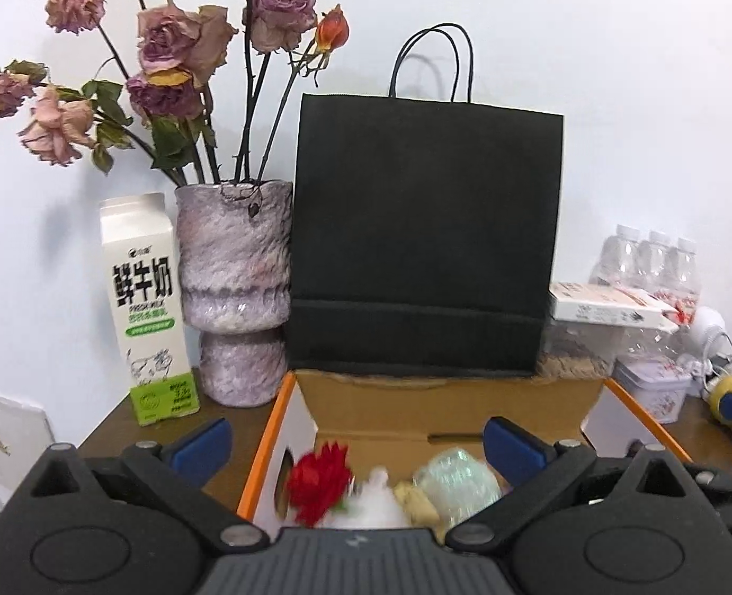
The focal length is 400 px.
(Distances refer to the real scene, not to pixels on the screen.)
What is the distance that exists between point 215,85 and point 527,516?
528 millimetres

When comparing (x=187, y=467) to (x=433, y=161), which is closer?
(x=187, y=467)

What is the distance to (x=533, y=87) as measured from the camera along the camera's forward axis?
1.367ft

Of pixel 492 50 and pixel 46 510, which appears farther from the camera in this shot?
pixel 492 50

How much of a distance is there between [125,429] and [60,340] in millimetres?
329

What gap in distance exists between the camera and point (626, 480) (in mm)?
67

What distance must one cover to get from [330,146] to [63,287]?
0.494 meters

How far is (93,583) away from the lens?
0.036 meters

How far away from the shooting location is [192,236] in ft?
1.159

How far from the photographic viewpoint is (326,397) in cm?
36.1

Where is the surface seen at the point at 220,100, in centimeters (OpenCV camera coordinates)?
(-18.1, -25.2, 43.1)

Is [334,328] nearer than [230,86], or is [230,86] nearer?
[334,328]

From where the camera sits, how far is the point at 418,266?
0.372 meters

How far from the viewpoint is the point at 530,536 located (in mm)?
54

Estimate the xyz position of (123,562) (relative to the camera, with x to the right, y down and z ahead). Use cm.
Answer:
(-3.7, 4.0, 4.2)

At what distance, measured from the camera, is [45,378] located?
55.1 cm

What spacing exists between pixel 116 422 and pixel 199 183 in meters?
0.273

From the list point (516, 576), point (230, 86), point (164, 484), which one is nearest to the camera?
point (516, 576)

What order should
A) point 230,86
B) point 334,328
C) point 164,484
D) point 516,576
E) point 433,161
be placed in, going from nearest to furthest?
1. point 516,576
2. point 164,484
3. point 433,161
4. point 334,328
5. point 230,86

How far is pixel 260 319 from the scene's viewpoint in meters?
0.379

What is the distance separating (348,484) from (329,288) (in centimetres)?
19.1

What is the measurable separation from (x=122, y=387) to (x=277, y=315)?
1.213 feet

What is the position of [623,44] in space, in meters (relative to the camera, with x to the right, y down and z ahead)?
(0.364, -0.366, 0.384)
